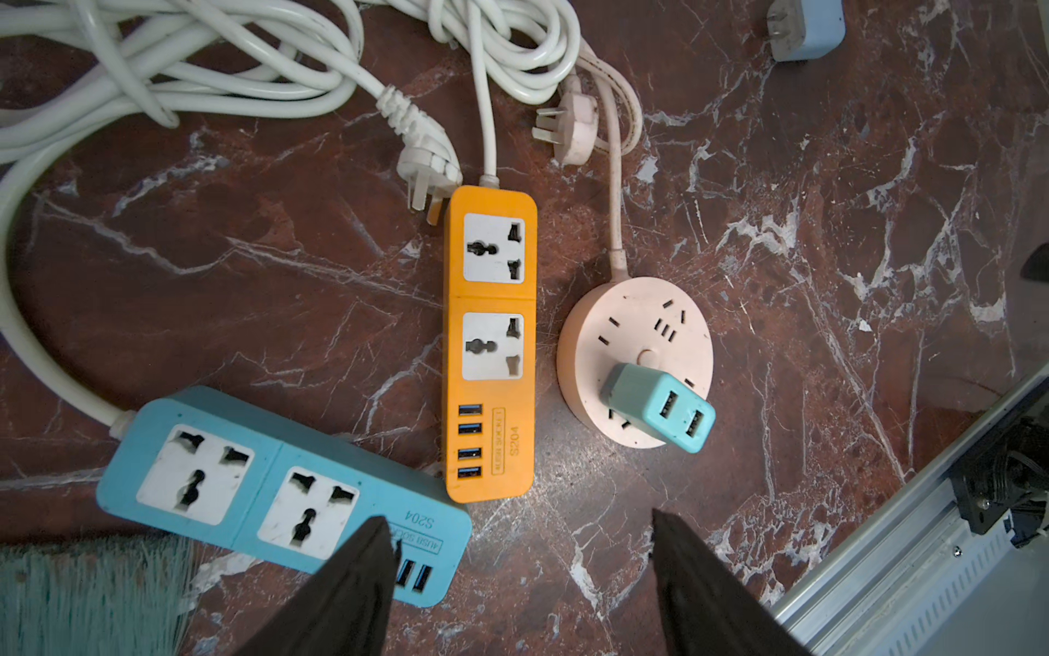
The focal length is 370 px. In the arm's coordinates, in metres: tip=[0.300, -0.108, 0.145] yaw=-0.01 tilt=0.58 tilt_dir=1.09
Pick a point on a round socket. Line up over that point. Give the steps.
Round socket: pixel (639, 322)
Going straight down, the gripper lands at: (465, 437)
Gap right in the image ≈ 0.107 m
Gap up in the image ≈ 0.059 m
Image right, in the arm's axes = (cos(yaw), sin(yaw)) = (cos(-0.01), sin(-0.01)) = (1.000, -0.010)
Image up, in the arm's axes = (-sin(yaw), cos(yaw)) = (0.010, 1.000)
Move = gap right × image right + gap up × image up = 0.107 × (1.000, -0.010) + 0.059 × (0.010, 1.000) = (0.108, 0.058) m
Target = tip + move = (0.300, -0.108) + (0.108, 0.058) = (0.408, -0.050) m
Distance to move = √(0.108² + 0.058²) = 0.123 m
Lined up to begin with (within 0.02 m)? 0.123 ≥ 0.02, so no
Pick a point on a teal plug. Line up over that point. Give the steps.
Teal plug: pixel (642, 392)
Going straight down, the gripper lands at: (465, 437)
Gap right in the image ≈ 0.083 m
Gap up in the image ≈ 0.023 m
Image right, in the arm's axes = (cos(yaw), sin(yaw)) = (cos(-0.01), sin(-0.01)) = (1.000, -0.010)
Image up, in the arm's axes = (-sin(yaw), cos(yaw)) = (0.010, 1.000)
Move = gap right × image right + gap up × image up = 0.083 × (1.000, -0.010) + 0.023 × (0.010, 1.000) = (0.083, 0.022) m
Target = tip + move = (0.300, -0.108) + (0.083, 0.022) = (0.383, -0.086) m
Distance to move = √(0.083² + 0.022²) = 0.086 m
Lined up to begin with (within 0.02 m)? 0.086 ≥ 0.02, so no
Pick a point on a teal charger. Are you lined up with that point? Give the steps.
Teal charger: pixel (220, 472)
Going straight down, the gripper lands at: (465, 437)
Gap right in the image ≈ -0.110 m
Gap up in the image ≈ -0.007 m
Image right, in the arm's axes = (cos(yaw), sin(yaw)) = (cos(-0.01), sin(-0.01)) = (1.000, -0.010)
Image up, in the arm's axes = (-sin(yaw), cos(yaw)) = (0.010, 1.000)
Move = gap right × image right + gap up × image up = -0.110 × (1.000, -0.010) + (-0.007) × (0.010, 1.000) = (-0.110, -0.006) m
Target = tip + move = (0.300, -0.108) + (-0.110, -0.006) = (0.190, -0.114) m
Distance to move = √((-0.110)² + (-0.006)²) = 0.110 m
Lined up (within 0.02 m)? 0.110 ≥ 0.02, so no
